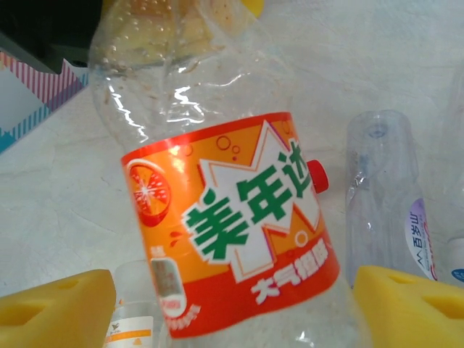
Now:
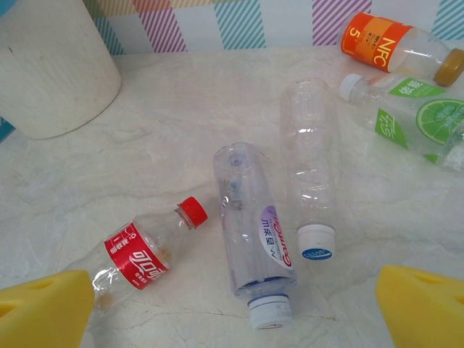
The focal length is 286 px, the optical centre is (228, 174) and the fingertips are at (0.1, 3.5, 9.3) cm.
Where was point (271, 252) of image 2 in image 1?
[417, 257]
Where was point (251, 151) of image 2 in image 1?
[404, 124]
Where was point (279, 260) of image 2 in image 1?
[426, 270]
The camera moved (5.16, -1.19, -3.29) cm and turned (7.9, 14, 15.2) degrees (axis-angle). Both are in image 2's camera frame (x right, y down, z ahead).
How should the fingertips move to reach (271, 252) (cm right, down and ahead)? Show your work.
Match in image 1: (417, 257)
Lens distortion: small
With the camera's turn undone = (417, 257) rotated by (-7.9, -14, -15.2) degrees = (352, 248)
Shift in x = 352 - 271 = 81 px
Pixels from centre = 352 - 228 = 124 px
Depth = (focal length * move right - pixels from centre * move ahead) / shift = (286 * 5.16 - 124 * (-3.29)) / 81 = (1475.76 - (-407.96)) / 81 = 1883.72 / 81 = 23.3 cm
Right of the camera = (x - centre x) * depth / focal length = (271 - 228) * 23.3 / 286 = 3.5 cm
Down from the camera = (y - centre y) * depth / focal length = (252 - 174) * 23.3 / 286 = 6.4 cm
Offset = (right, down, depth) - fingertips = (3.5, 6.4, 23.3) - (0.1, 3.5, 9.3) = (3.4, 2.9, 14.0) cm
Between the fingers? no
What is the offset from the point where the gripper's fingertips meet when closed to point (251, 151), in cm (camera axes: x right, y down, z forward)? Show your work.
Match in image 1: (404, 124)
Lens distortion: small
With the camera's turn undone = (404, 124) rotated by (-7.9, -14, -15.2) degrees = (305, 136)
Shift in x = 305 - 251 = 54 px
Pixels from centre = 305 - 228 = 77 px
Depth = (focal length * move right - pixels from centre * move ahead) / shift = (286 * 5.16 - 77 * (-3.29)) / 54 = (1475.76 - (-253.33)) / 54 = 1729.09 / 54 = 32.0 cm
Right of the camera = (x - centre x) * depth / focal length = (251 - 228) * 32.0 / 286 = 2.6 cm
Down from the camera = (y - centre y) * depth / focal length = (151 - 174) * 32.0 / 286 = -2.6 cm
Offset = (right, down, depth) - fingertips = (2.6, -2.6, 32.0) - (0.1, 3.5, 9.3) = (2.5, -6.1, 22.7) cm
Between the fingers? no
